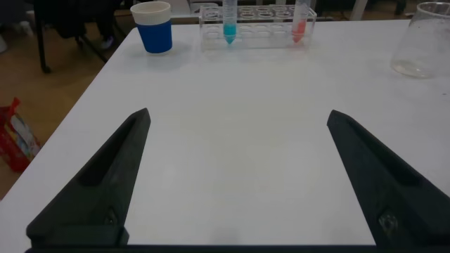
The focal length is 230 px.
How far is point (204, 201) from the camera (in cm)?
24.2
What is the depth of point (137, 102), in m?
0.37
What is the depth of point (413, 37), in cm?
37.7
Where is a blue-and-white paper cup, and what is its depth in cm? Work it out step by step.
Pixel: (150, 13)
Opposite edges: (138, 28), (170, 26)
Size in pixels = √((170 - 138)² + (28 - 26)²) = 32 px
True size ≈ 6.3 cm
Distance from the camera = focal length · true size / size in pixels = 230 · 6.3 / 32 = 45.3 cm
